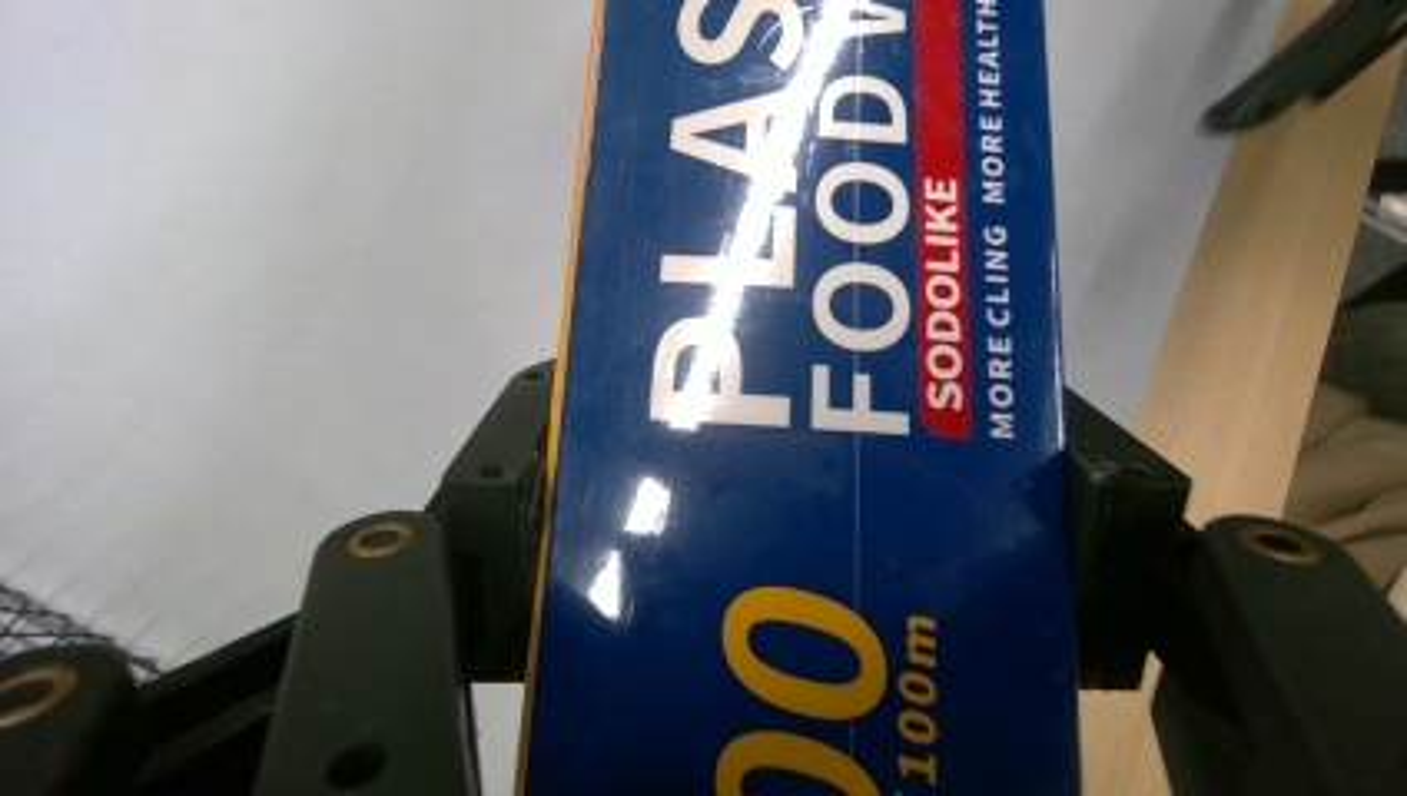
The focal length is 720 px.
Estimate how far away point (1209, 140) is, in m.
0.289
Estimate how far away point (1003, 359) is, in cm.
7.5
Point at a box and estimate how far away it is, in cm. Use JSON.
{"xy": [808, 625], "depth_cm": 7.0}
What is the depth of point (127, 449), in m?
0.213
